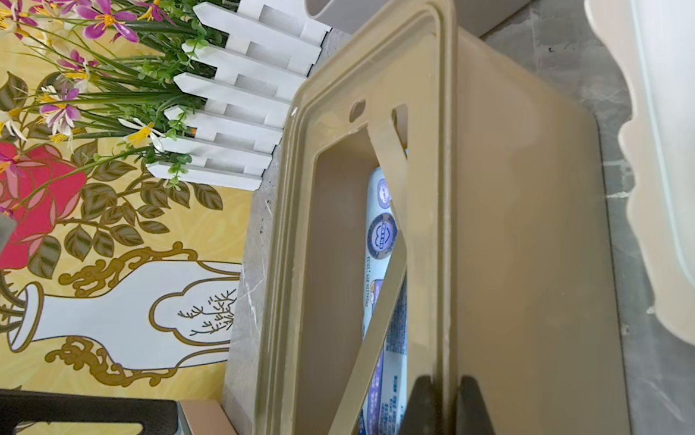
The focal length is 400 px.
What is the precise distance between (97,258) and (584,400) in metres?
0.582

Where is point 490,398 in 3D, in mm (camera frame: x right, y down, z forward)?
(40, 46, 110)

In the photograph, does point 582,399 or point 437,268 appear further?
point 582,399

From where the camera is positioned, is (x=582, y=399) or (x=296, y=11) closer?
(x=582, y=399)

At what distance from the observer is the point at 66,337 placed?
0.572m

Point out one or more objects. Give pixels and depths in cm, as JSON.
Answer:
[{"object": "tissue paper", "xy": [380, 243], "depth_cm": 19.4}]

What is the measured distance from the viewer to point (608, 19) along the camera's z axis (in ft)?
0.472

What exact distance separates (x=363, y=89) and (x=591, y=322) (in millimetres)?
123

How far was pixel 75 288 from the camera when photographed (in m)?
0.571

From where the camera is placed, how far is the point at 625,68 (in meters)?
0.139

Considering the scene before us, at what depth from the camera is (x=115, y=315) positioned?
0.590 m

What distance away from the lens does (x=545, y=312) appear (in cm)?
12.7

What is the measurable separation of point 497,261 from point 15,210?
1.905ft

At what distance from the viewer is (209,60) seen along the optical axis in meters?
0.436

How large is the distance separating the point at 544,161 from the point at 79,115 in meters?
0.532

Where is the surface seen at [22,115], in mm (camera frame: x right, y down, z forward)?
(-340, -108, 514)

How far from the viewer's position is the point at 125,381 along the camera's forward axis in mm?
600

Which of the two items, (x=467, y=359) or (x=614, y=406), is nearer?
(x=467, y=359)
